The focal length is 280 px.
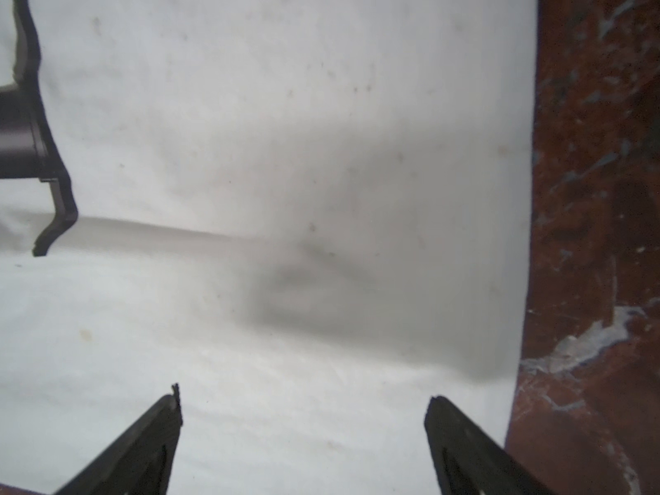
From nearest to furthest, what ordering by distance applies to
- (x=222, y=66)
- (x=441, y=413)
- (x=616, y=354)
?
1. (x=441, y=413)
2. (x=222, y=66)
3. (x=616, y=354)

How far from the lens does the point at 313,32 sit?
0.358 feet

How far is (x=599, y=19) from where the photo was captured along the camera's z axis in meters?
0.114

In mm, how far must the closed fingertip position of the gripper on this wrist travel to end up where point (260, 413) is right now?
51

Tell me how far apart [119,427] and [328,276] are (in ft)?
0.433

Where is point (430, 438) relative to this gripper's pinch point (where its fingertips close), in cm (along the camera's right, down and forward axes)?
(4.4, 0.8, 0.3)

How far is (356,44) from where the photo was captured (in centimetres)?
11.0

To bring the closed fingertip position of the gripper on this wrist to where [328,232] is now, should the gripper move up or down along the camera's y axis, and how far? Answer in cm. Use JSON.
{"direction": "up", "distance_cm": 5.7}

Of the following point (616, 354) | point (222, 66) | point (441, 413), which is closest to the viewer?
point (441, 413)

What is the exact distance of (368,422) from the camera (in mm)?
133

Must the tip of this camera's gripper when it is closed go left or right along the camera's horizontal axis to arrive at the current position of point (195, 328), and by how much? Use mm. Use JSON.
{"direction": "left", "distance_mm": 52}

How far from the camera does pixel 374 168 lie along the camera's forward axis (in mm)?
118

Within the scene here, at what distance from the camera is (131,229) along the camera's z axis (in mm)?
118

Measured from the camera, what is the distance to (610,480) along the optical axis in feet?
0.451

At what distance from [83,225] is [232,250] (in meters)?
0.071

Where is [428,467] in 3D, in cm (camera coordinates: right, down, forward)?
(4.5, 9.7, 13.6)

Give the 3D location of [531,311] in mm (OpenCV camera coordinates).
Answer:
(84, 25, 128)

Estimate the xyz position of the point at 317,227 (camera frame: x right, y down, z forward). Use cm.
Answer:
(-0.6, -0.8, 12.0)

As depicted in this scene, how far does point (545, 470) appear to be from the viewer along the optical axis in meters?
0.137

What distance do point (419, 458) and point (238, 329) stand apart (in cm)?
10.2

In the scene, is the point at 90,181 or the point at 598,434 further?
the point at 598,434

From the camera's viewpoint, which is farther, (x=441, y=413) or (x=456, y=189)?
(x=456, y=189)

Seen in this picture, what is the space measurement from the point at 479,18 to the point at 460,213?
6.8 cm

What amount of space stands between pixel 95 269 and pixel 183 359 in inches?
2.28

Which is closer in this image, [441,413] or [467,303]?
[441,413]

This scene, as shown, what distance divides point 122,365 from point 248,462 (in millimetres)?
78

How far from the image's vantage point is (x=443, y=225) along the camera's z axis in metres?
0.122
